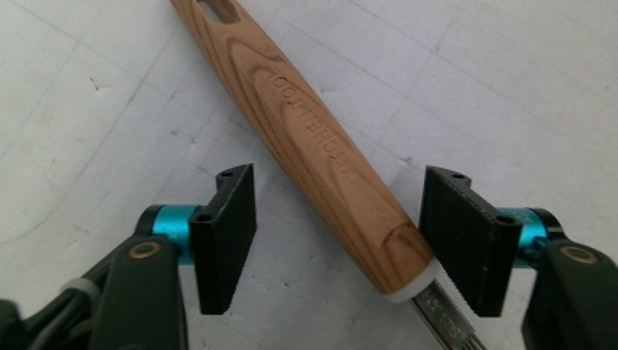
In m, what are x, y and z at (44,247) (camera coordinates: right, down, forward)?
(-0.086, 0.024, 0.102)

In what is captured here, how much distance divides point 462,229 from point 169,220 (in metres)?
0.067

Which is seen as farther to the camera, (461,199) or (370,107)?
(370,107)

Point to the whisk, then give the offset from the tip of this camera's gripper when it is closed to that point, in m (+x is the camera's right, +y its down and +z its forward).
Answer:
(321,153), offset (-0.006, -0.013, -0.025)

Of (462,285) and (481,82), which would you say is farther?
(481,82)

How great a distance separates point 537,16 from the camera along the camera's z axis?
11.5cm

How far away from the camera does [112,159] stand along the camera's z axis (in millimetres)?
105

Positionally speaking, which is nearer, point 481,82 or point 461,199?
point 461,199

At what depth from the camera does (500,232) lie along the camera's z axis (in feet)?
0.199

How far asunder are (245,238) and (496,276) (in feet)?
0.193

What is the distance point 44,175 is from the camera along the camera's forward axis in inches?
4.08

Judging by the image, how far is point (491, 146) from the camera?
0.112m

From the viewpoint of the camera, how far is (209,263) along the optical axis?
0.065 metres

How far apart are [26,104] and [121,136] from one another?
3.3cm

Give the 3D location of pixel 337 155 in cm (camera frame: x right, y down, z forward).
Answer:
(0.8, -0.6, 8.9)

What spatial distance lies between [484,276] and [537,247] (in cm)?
1.5

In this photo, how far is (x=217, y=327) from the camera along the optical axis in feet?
0.340

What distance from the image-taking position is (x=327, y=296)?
0.106 meters
